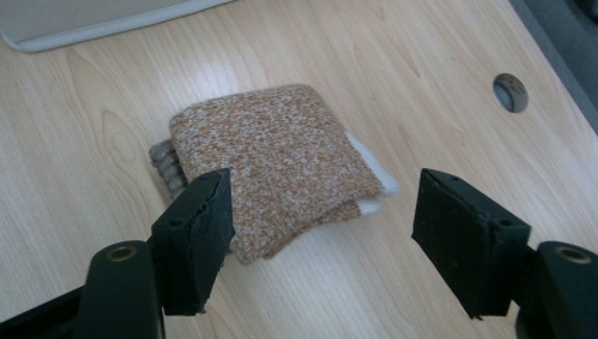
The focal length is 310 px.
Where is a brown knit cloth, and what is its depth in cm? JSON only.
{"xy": [268, 132], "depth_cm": 18.3}
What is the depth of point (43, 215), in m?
0.204
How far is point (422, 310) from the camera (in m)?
0.259
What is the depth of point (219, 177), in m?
0.092
